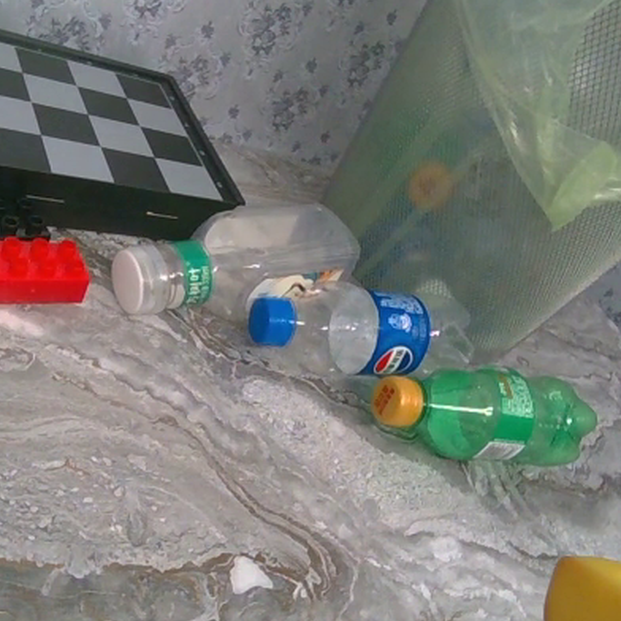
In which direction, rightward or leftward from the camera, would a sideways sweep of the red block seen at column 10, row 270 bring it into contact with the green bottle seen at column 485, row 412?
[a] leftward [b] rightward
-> b
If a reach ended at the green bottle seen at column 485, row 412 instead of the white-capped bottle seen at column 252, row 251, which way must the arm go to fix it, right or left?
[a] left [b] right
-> a
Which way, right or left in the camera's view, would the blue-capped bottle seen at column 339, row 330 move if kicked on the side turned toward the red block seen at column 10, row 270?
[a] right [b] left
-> a
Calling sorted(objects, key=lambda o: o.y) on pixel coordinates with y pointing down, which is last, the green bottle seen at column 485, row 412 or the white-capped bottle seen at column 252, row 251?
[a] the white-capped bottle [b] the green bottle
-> b
